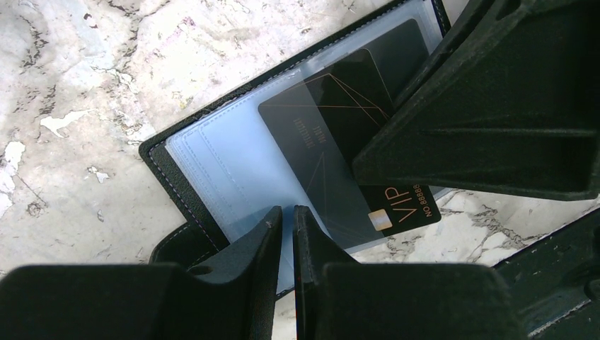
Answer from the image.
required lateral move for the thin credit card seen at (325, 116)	right
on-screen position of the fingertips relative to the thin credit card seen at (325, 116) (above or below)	below
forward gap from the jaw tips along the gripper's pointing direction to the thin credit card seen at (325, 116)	3 cm
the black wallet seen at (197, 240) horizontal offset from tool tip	4 cm to the left
